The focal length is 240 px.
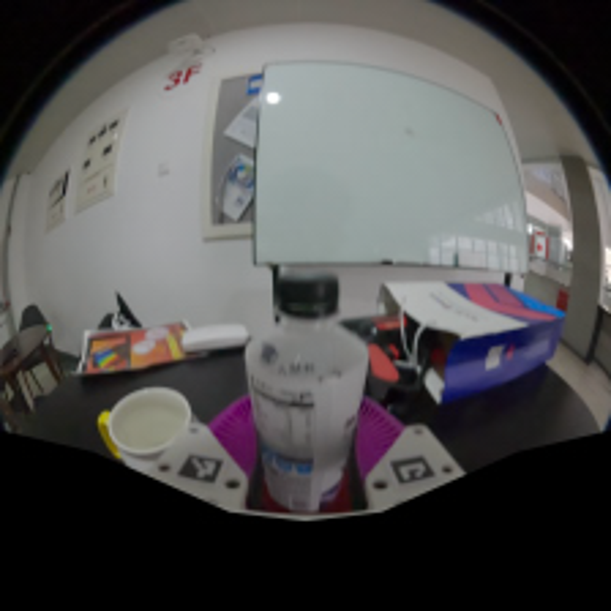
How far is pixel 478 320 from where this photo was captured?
1.079 ft

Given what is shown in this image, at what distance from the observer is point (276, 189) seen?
690 mm

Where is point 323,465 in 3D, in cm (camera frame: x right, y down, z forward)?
(1.0, 9.1, 11.2)

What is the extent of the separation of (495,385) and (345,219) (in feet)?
2.02

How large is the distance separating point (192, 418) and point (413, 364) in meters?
0.31

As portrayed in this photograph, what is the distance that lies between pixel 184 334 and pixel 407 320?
422 millimetres

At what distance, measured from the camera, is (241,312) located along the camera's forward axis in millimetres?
1239

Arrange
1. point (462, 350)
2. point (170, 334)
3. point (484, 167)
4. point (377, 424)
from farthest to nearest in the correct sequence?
point (484, 167) → point (170, 334) → point (462, 350) → point (377, 424)

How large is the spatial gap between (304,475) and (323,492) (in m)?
0.03

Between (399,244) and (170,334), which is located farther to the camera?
(399,244)

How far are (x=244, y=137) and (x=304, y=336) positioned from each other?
49.17 inches

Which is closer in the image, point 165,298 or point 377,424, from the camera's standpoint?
point 377,424

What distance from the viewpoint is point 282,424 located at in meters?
0.10

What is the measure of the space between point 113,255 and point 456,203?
1.86 meters

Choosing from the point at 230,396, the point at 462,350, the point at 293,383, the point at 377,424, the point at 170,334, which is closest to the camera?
the point at 293,383

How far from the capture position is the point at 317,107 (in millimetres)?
626

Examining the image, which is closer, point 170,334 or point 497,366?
point 497,366

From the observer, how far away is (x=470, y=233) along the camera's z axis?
69.2cm

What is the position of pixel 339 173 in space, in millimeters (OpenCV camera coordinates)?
(108, -420, 677)

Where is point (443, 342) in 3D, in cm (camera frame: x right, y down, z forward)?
(21.6, 5.9, 32.9)

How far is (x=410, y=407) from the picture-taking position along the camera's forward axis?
28.1cm

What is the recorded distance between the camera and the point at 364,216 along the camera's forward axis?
0.70m

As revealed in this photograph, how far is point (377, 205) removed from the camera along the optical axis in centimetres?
69.3
